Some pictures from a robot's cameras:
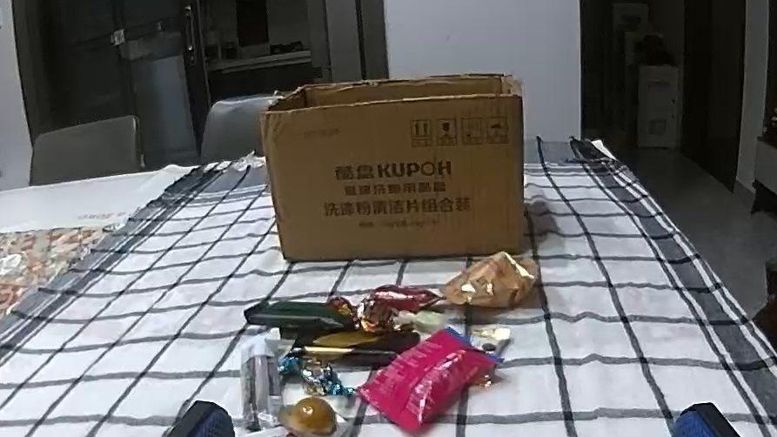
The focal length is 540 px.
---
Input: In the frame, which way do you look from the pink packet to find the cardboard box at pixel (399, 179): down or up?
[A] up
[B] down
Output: [A]
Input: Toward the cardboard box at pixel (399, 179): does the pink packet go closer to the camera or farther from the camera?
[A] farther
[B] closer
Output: [A]
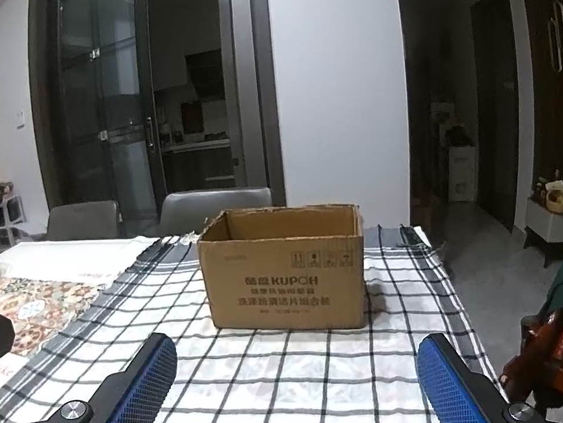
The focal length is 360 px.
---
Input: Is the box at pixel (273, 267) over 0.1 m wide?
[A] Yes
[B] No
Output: [A]
